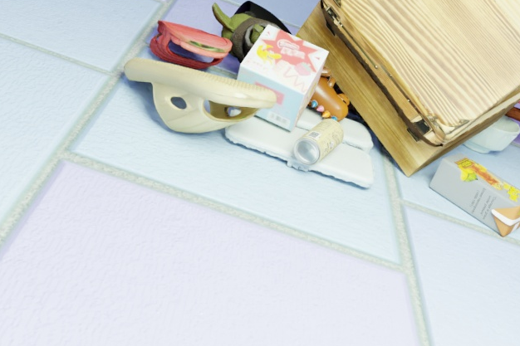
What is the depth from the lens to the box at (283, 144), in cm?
104.2
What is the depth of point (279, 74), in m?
0.970
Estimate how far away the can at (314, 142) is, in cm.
96.4
